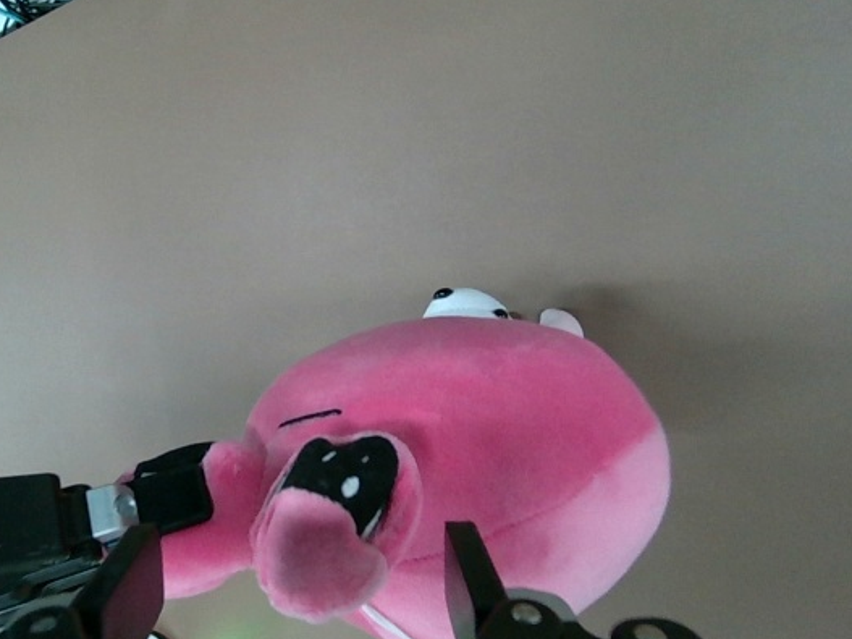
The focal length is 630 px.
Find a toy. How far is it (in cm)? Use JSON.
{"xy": [466, 411], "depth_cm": 20.5}
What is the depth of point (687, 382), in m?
0.484
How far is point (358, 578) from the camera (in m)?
0.176
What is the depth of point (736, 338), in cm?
46.0
